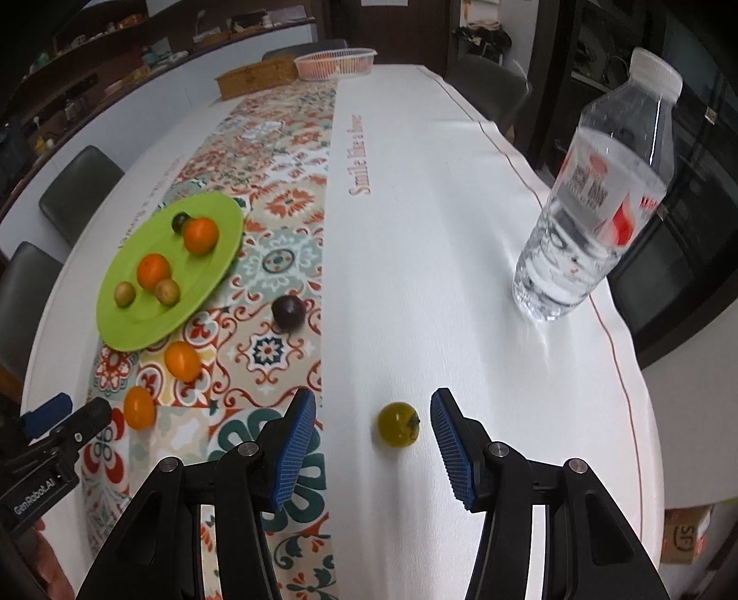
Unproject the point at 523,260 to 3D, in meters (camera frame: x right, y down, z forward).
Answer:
(0.119, -0.046, 0.200)

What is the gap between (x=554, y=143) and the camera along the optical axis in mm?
1355

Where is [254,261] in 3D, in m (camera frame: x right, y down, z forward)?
(-0.115, -0.055, 0.257)

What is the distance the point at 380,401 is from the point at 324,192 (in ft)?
0.791

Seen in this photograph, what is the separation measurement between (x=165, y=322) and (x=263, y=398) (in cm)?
12.1

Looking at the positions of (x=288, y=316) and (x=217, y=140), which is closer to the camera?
(x=288, y=316)

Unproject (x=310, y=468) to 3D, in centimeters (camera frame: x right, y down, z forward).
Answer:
(-4.2, 10.1, 16.8)

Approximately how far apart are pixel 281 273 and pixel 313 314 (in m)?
0.056

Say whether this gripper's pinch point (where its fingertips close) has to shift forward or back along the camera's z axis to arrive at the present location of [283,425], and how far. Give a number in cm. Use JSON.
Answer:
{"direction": "back", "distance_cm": 4.2}

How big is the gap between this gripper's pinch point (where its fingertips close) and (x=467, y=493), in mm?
70

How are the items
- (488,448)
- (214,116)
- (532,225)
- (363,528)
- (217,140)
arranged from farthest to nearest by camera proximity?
(214,116), (217,140), (532,225), (363,528), (488,448)

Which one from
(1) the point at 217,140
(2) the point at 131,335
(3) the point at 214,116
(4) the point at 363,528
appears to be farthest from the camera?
(3) the point at 214,116

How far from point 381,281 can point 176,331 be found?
0.198 meters

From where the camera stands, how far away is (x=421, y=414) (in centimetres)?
18.5

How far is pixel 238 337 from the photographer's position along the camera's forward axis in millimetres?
218

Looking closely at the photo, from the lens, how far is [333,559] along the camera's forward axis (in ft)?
0.446

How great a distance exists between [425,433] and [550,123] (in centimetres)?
197.9

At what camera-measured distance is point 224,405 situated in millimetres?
190

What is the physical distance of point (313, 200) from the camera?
299 mm

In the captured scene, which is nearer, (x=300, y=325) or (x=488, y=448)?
(x=488, y=448)

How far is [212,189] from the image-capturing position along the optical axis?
0.335m

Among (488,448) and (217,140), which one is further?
(217,140)

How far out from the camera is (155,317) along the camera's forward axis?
0.226 m

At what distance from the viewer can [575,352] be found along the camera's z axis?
7.87 inches

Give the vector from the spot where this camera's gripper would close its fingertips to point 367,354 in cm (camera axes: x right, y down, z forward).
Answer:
(-0.5, -1.0, 7.9)

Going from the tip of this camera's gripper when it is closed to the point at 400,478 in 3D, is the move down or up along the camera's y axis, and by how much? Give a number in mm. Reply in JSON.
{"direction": "down", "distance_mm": 68}

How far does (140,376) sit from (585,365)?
407 millimetres
